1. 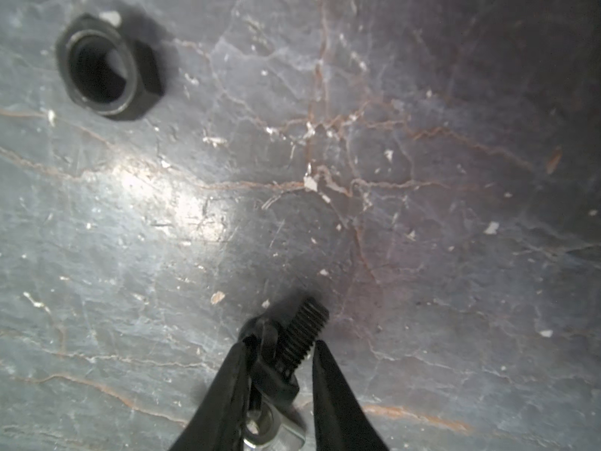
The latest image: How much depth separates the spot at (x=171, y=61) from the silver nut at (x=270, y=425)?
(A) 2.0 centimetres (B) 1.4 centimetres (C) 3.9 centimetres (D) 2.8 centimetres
C
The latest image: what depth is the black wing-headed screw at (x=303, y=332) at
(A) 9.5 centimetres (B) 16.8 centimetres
A
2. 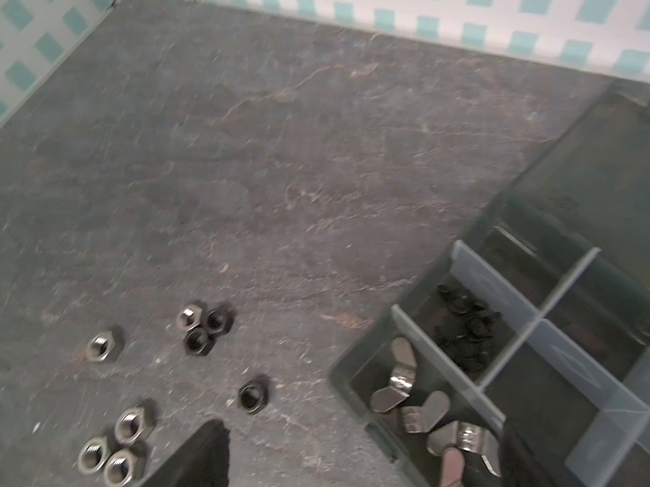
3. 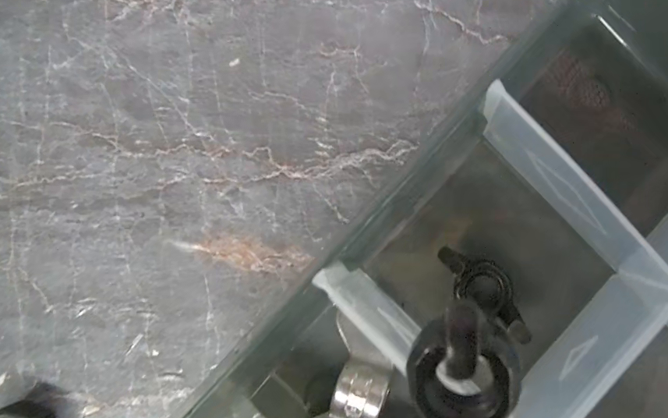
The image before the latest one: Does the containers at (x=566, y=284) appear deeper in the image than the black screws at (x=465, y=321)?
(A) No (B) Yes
A
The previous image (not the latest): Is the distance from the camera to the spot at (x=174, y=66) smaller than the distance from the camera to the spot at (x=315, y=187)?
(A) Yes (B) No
B
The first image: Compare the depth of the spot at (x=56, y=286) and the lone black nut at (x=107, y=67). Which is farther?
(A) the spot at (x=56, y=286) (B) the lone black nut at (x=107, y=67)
A
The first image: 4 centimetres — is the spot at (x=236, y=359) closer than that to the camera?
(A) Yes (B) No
B
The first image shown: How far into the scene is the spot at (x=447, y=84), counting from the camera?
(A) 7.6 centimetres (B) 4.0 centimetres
A
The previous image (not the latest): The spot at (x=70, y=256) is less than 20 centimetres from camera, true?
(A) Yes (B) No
B
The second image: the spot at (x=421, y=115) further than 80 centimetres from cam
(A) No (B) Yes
A
